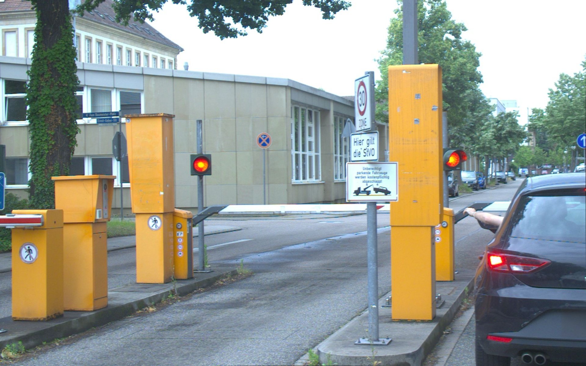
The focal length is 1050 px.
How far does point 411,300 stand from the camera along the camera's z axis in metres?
9.10

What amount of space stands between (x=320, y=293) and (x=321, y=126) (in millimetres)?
32778

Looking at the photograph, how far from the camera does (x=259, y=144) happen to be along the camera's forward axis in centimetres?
3930

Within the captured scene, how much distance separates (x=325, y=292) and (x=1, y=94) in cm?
3602

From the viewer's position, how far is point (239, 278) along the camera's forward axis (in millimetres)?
14256

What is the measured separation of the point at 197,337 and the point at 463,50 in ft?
143

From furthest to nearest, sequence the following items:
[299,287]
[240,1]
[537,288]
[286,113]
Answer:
[286,113], [240,1], [299,287], [537,288]

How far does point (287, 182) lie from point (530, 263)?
1278 inches

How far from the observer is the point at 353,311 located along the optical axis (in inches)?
429

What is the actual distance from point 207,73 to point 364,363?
3293 cm

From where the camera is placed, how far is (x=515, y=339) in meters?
6.56

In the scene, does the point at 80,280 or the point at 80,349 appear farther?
the point at 80,280

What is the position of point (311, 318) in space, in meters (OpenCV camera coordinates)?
(0.21, 1.38, 10.46)

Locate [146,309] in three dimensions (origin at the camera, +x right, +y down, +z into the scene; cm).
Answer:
(-154, 138, 1109)

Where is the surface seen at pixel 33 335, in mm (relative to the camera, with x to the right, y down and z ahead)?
(-2247, 1353, 9131)

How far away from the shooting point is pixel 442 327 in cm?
901

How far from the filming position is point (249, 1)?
25.7 m

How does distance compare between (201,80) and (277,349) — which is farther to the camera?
(201,80)

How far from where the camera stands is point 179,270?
517 inches

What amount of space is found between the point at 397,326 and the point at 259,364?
1482mm

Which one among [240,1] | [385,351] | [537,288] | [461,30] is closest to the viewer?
[537,288]

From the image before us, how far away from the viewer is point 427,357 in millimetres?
7491

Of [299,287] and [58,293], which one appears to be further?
[299,287]
